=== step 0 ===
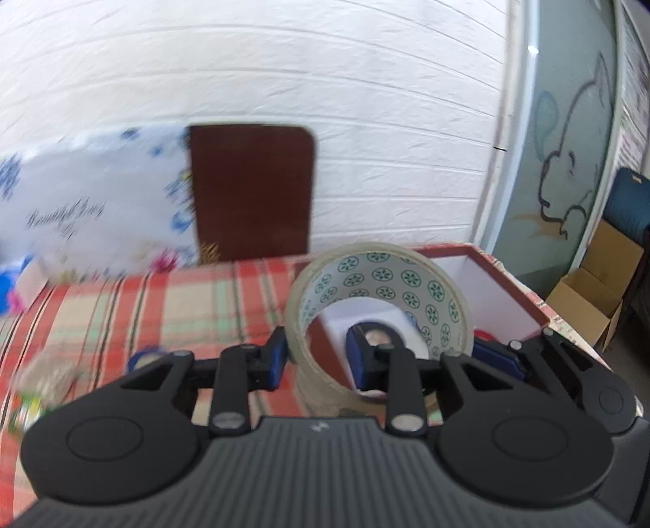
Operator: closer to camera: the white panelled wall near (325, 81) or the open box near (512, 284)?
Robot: the open box
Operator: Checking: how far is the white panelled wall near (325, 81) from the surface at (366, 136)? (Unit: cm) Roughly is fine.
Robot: approximately 13 centimeters
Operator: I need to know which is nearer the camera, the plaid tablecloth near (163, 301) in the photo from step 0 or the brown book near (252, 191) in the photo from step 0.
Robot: the plaid tablecloth
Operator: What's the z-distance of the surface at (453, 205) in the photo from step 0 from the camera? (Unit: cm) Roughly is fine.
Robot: approximately 68 centimeters
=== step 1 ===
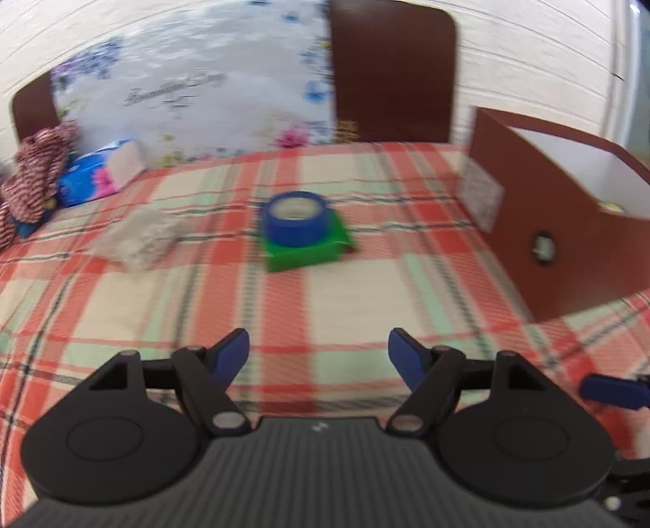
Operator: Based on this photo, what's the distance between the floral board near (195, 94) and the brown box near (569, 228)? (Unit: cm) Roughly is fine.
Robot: approximately 47 centimeters
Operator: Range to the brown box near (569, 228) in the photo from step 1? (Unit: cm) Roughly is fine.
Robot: approximately 14 centimeters
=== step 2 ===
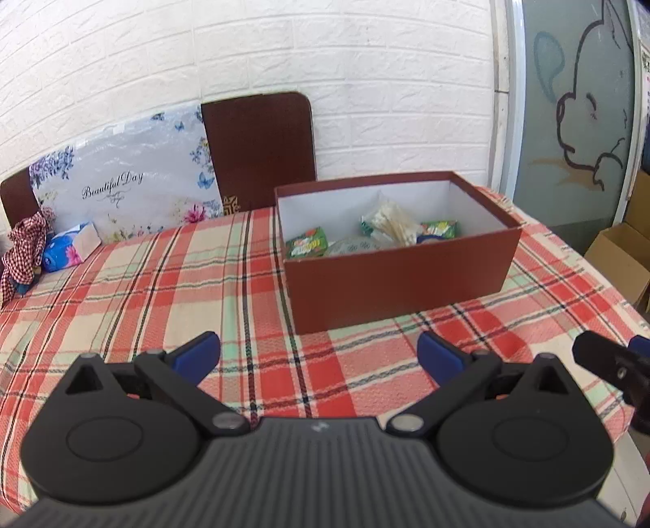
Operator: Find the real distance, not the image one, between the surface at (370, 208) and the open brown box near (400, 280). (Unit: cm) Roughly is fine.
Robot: approximately 18 centimeters
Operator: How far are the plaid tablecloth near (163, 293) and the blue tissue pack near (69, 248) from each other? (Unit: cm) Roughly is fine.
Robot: approximately 31 centimeters
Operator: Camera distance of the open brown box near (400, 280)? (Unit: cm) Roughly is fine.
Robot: approximately 31 centimeters
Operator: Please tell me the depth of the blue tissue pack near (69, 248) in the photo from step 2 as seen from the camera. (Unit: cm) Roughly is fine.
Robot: approximately 48 centimeters
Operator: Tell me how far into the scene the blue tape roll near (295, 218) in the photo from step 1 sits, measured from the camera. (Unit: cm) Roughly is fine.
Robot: approximately 23 centimeters
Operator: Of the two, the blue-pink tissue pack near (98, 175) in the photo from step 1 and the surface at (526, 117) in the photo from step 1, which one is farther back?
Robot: the blue-pink tissue pack near (98, 175) in the photo from step 1
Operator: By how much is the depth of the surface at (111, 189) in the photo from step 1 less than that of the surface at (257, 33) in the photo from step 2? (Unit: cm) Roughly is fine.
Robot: 9 centimeters
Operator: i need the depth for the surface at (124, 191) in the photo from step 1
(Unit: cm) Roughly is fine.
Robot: approximately 37 centimeters
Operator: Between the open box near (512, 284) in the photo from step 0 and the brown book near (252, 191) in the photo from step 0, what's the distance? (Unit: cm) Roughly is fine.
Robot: approximately 42 centimeters
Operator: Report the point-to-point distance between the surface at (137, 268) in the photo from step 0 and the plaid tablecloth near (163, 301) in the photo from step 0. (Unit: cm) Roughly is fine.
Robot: approximately 11 centimeters
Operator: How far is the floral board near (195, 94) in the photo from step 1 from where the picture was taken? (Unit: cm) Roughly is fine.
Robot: approximately 38 centimeters
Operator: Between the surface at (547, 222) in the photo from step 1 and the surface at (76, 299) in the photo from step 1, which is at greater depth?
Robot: the surface at (76, 299) in the photo from step 1
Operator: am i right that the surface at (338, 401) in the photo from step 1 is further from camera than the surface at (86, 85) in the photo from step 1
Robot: no
